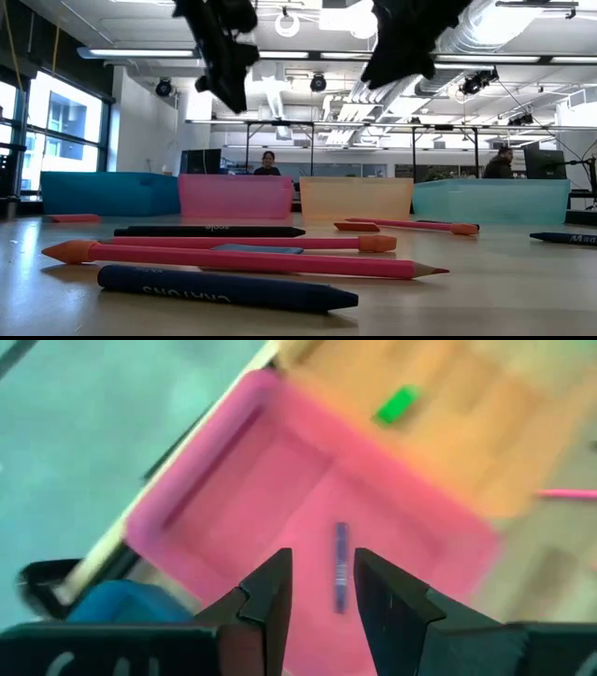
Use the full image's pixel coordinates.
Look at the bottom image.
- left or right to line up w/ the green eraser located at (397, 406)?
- Right.
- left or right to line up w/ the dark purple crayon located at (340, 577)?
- Right.
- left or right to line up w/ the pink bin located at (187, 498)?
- Left.
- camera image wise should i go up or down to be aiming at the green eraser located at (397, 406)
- Up.
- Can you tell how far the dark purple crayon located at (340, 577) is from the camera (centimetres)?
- 29.8 centimetres.
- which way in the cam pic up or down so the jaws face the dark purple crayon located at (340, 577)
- Down.
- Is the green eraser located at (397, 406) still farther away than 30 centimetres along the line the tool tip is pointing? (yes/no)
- No.
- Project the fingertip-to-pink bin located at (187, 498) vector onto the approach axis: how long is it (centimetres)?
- 19.4 centimetres.
